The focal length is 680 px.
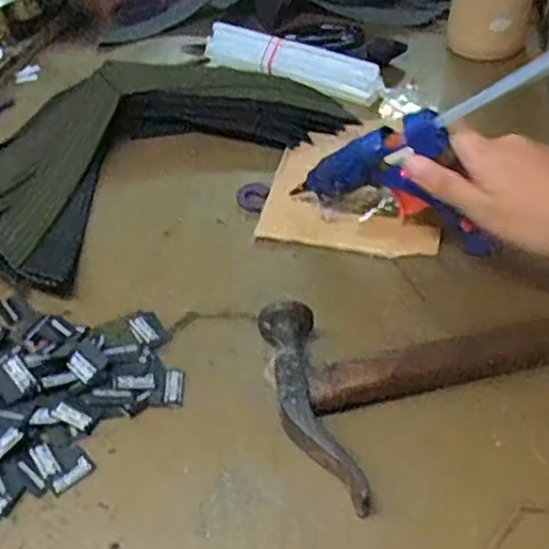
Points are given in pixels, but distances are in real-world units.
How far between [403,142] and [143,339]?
20.6 centimetres

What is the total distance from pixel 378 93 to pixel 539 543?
0.414 meters

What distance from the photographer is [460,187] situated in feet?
1.381

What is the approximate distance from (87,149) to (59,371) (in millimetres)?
224

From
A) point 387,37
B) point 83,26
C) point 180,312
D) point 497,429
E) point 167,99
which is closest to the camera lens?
point 497,429

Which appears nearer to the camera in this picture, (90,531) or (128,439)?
(90,531)

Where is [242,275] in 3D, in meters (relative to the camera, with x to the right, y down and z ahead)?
(-0.022, 0.000, 0.464)

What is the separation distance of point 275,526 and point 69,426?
0.123 meters

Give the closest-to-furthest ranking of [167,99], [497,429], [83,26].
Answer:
1. [497,429]
2. [167,99]
3. [83,26]

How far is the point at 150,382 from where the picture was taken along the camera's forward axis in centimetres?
39.0

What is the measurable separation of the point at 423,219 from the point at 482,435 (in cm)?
17.0

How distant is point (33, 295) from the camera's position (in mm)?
451

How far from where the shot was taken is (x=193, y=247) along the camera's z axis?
0.484 metres

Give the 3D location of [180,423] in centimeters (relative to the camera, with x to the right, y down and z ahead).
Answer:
(-5.2, 8.2, 37.6)

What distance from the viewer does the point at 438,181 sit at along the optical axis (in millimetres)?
427

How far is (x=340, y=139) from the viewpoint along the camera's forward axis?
0.568 m

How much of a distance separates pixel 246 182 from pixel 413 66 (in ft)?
0.914

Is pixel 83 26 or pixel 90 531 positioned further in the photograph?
pixel 83 26

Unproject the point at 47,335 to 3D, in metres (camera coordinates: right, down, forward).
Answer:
(-0.139, 0.037, 0.415)

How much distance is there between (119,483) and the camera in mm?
350

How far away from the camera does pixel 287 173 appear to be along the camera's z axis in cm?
52.6

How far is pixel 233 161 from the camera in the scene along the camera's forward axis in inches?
22.33

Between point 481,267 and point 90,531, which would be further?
point 481,267
